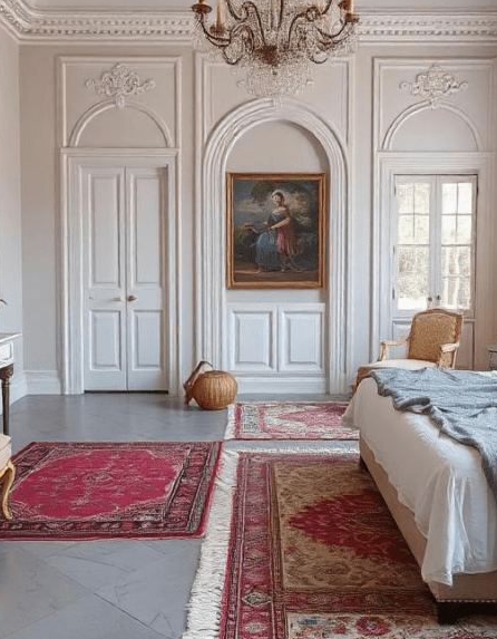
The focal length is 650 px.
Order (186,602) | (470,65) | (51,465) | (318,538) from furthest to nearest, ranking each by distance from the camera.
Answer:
(470,65) → (51,465) → (318,538) → (186,602)

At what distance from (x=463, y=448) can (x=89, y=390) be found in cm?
519

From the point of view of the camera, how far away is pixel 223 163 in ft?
22.5

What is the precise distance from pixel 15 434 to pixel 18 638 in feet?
10.2

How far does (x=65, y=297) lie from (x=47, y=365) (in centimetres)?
76

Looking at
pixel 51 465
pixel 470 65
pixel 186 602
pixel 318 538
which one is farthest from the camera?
pixel 470 65

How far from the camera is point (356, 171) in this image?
6.82 metres

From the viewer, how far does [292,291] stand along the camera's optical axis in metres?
7.03

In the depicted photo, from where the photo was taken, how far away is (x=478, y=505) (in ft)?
8.17

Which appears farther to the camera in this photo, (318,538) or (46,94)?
(46,94)

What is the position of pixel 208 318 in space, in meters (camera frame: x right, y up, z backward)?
(-0.42, 0.02, -6.98)

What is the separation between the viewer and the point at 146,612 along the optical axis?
2726 mm

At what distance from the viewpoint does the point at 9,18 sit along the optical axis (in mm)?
6325

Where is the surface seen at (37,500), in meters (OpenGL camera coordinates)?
(-1.25, -1.07, -3.98)

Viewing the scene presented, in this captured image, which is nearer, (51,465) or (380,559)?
(380,559)

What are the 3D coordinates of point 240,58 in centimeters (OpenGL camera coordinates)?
(-5, 161, -394)

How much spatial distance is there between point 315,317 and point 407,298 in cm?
101

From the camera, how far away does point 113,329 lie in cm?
710

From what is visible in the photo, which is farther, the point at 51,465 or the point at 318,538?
the point at 51,465

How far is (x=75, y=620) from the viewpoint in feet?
8.75

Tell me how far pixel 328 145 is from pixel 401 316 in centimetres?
199

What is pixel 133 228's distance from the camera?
6991 mm

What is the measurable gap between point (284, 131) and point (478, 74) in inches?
83.9
